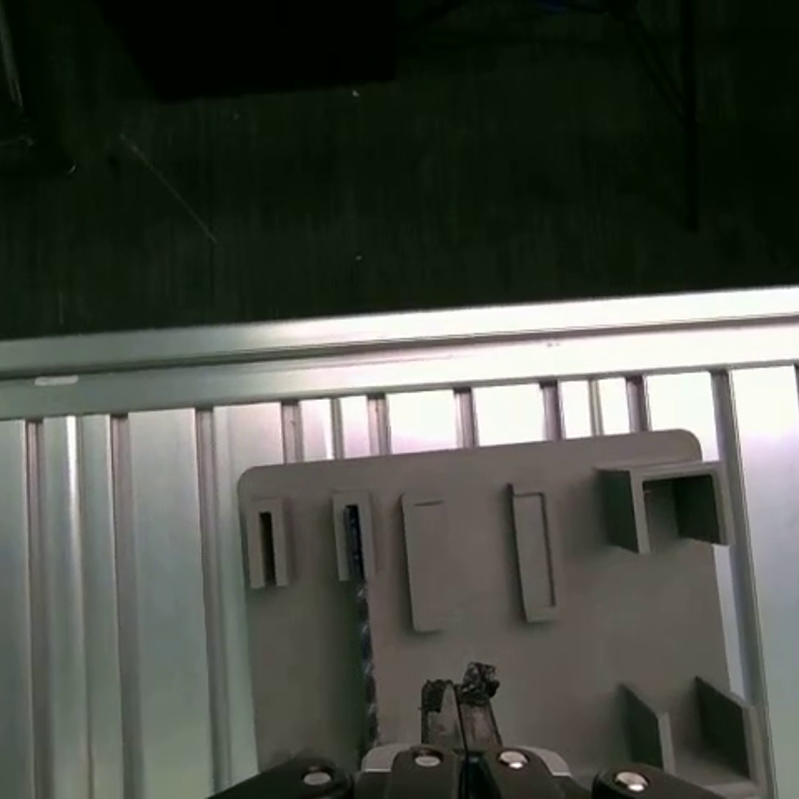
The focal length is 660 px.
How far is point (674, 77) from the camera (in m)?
1.091
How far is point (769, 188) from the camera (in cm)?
111.8
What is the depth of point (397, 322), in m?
0.302
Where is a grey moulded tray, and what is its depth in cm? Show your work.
Location: (551, 561)
Edges: (250, 646), (719, 612)
Size in the image = √((719 - 250)² + (646 - 612)²) = 470 px
True size ≈ 20.7 cm
Depth = focal length × true size / size in the image = 660 × 20.7 / 470 = 29.1 cm
